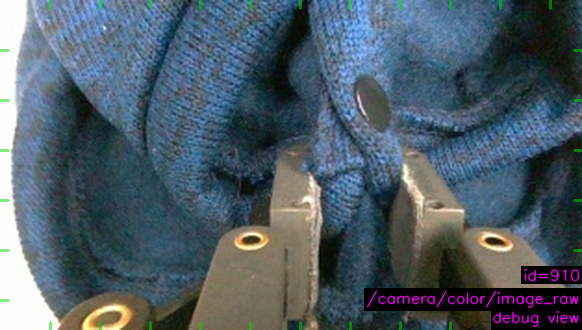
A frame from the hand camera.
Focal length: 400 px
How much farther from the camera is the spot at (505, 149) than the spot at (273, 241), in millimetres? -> approximately 24 millimetres
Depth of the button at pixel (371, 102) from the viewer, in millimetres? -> approximately 88 millimetres
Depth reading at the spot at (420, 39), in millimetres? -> approximately 95 millimetres
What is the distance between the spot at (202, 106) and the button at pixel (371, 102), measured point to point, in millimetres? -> approximately 37 millimetres
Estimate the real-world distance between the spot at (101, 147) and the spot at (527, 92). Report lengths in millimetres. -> approximately 112 millimetres
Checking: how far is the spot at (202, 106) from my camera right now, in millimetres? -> approximately 87 millimetres
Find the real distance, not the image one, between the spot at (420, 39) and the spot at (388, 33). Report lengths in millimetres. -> approximately 10 millimetres
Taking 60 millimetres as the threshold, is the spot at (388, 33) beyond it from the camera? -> yes
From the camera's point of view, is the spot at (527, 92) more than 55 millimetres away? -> yes
